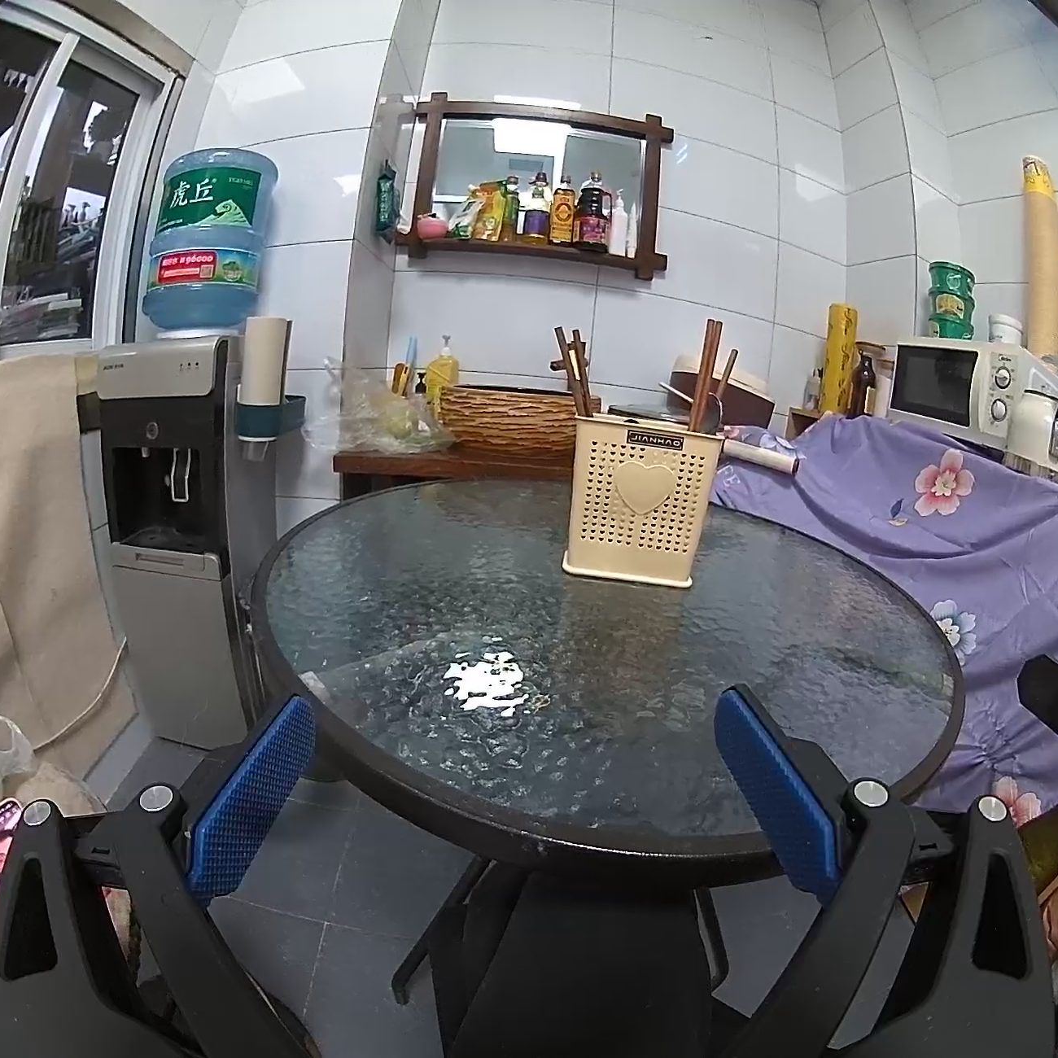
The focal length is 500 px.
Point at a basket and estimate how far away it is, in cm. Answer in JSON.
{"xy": [641, 479], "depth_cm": 44.9}
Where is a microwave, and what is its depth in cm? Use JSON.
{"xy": [926, 395], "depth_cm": 89.0}
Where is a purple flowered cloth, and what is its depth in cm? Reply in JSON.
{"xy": [863, 472], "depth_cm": 97.9}
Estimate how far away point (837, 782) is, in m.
0.069
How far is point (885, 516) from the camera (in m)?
0.849
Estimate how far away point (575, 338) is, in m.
0.481
